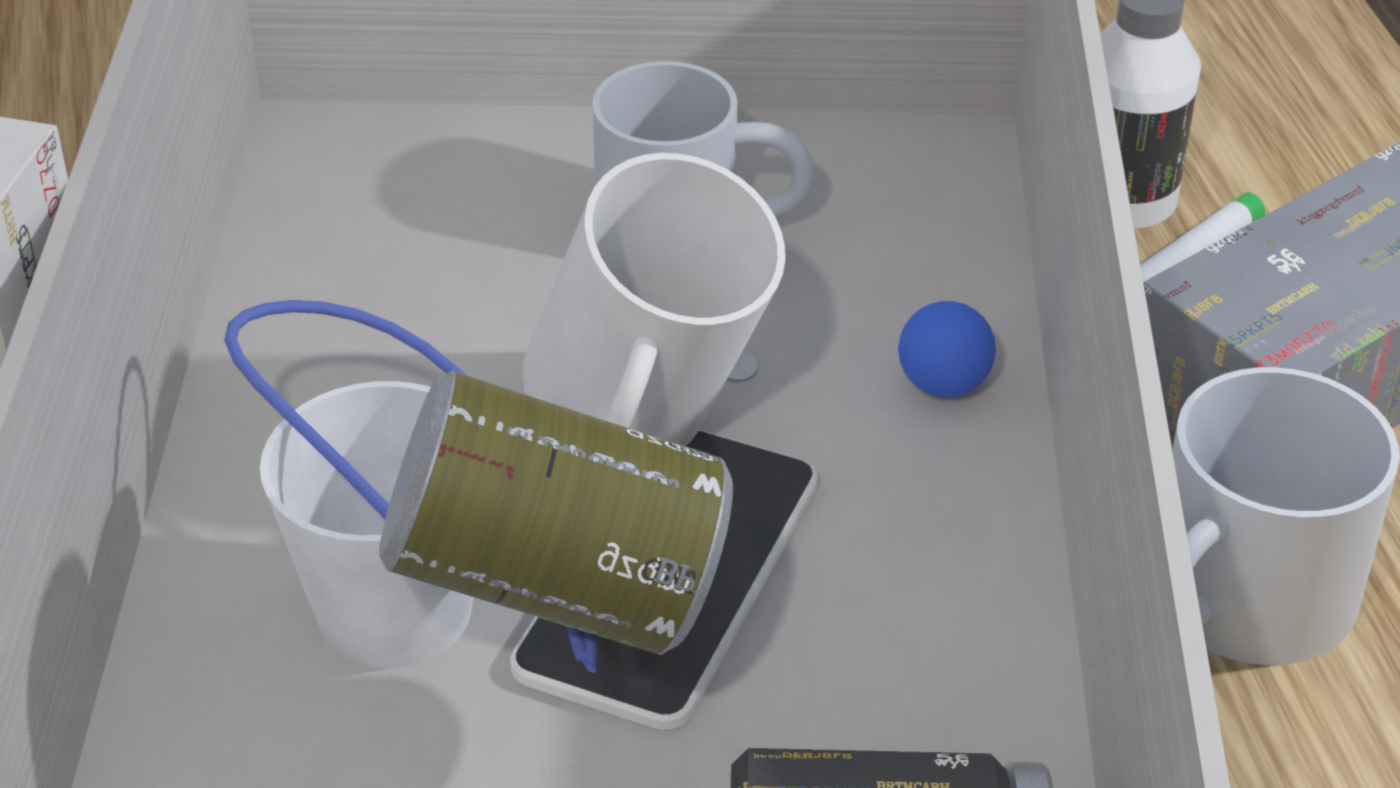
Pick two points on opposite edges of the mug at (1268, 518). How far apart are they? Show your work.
Actual size ≈ 11.8 cm
Edge pixels: (1234, 659), (1305, 372)
Size in the image = √((1305 − 1234)² + (659 − 372)²) = 296 px
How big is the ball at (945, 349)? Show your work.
Actual size ≈ 4.2 cm
Edge pixels: (898, 349), (995, 349)
Size in the image = 995 − 898 = 97 px
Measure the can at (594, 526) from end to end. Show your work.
Actual size ≈ 11.6 cm
Edge pixels: (401, 464), (716, 566)
Size in the image = √((716 − 401)² + (566 − 464)²) = 331 px
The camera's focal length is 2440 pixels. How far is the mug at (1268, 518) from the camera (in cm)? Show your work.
Depth = focal length × actual size ÷ size in the image = 2440 × 11.8 ÷ 296 = 97.3 cm
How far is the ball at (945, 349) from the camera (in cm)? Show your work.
Depth = focal length × actual size ÷ size in the image = 2440 × 4.2 ÷ 97 = 105.6 cm
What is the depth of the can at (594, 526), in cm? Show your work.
Depth = focal length × actual size ÷ size in the image = 2440 × 11.6 ÷ 331 = 85.5 cm
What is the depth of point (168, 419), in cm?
106.0
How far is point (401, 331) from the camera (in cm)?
97.4
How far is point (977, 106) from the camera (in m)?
1.240
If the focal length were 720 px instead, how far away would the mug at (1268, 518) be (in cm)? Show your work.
Depth = focal length × actual size ÷ size in the image = 720 × 11.8 ÷ 296 = 28.7 cm
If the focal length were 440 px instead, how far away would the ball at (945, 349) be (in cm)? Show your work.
Depth = focal length × actual size ÷ size in the image = 440 × 4.2 ÷ 97 = 19.1 cm
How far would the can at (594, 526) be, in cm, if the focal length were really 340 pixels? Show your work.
Depth = focal length × actual size ÷ size in the image = 340 × 11.6 ÷ 331 = 11.9 cm
